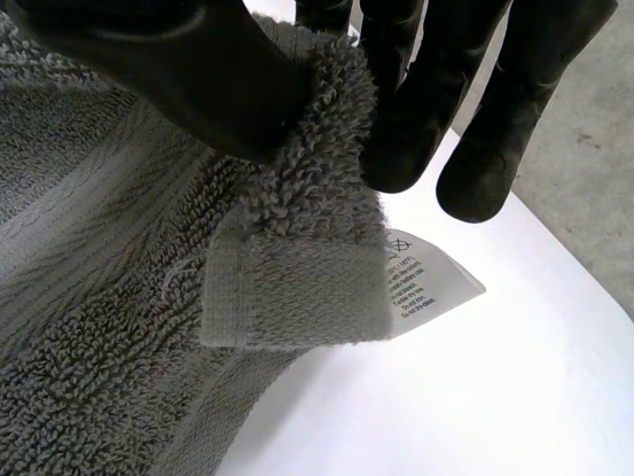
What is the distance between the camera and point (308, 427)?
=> Roughly 8.1 inches from the viewpoint.
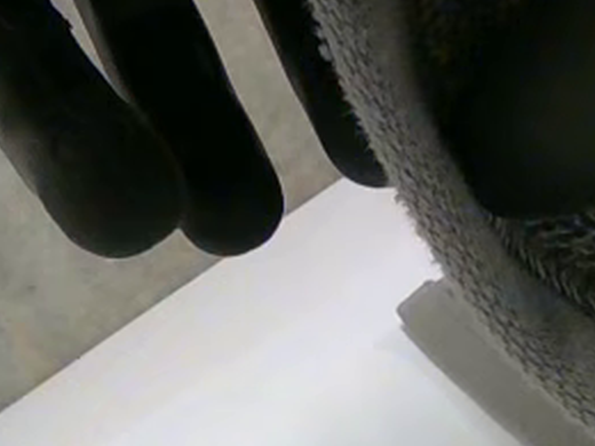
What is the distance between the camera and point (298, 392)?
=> Roughly 14.0 inches from the viewpoint.
